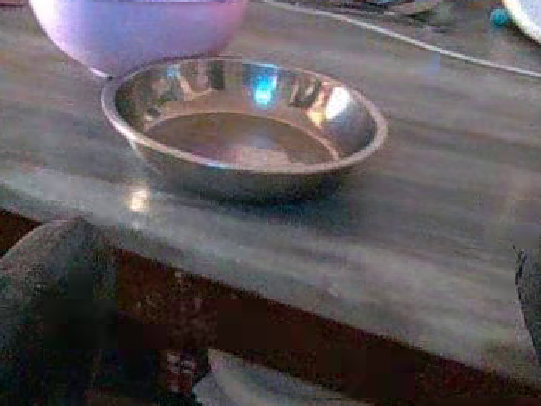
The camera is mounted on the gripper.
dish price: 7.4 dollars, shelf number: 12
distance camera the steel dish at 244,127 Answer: 13.0 inches
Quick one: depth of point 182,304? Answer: 10.7 inches
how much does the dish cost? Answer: 7.4 dollars
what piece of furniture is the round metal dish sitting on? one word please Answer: table
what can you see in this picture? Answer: a shiny metal dish, a light purple bowl and a thin white cord on a grey streaky table.
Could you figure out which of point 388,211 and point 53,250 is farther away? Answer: point 388,211
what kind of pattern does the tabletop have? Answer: grey streaks
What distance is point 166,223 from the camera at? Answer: 10.6 inches
